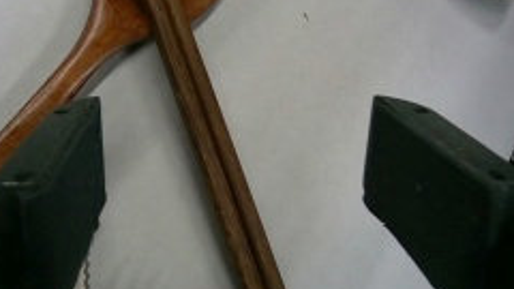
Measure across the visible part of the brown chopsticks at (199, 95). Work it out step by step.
True size ≈ 1.1 cm
Edge pixels: (178, 103), (212, 91)
Apparent size = √((212 − 178)² + (103 − 91)²) = 36 px
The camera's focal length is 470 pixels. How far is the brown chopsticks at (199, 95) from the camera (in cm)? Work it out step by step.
Distance = focal length × true size ÷ apparent size = 470 × 1.1 ÷ 36 = 14.4 cm
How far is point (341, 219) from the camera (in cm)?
17.3
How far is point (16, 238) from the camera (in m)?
0.066
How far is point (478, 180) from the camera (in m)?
0.069
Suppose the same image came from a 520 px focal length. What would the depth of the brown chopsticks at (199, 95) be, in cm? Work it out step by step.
Distance = focal length × true size ÷ apparent size = 520 × 1.1 ÷ 36 = 15.9 cm
